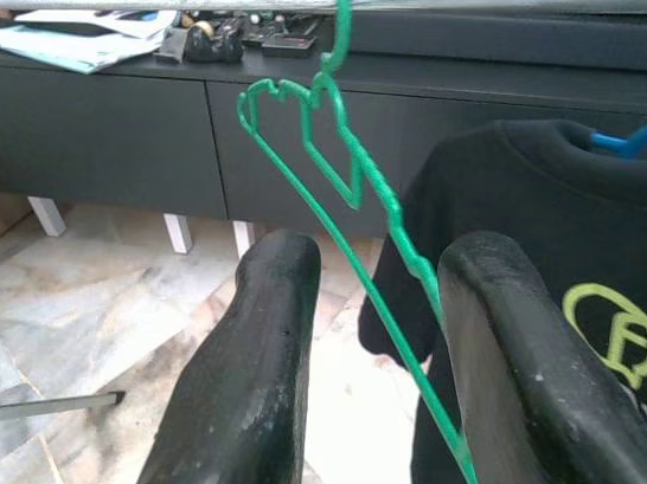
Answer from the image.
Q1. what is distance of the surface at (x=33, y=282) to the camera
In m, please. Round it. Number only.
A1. 1.23

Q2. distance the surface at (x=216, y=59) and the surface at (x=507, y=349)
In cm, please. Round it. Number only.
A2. 92

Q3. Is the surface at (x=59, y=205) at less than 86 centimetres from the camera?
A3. No

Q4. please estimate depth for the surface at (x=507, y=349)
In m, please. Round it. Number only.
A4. 0.07

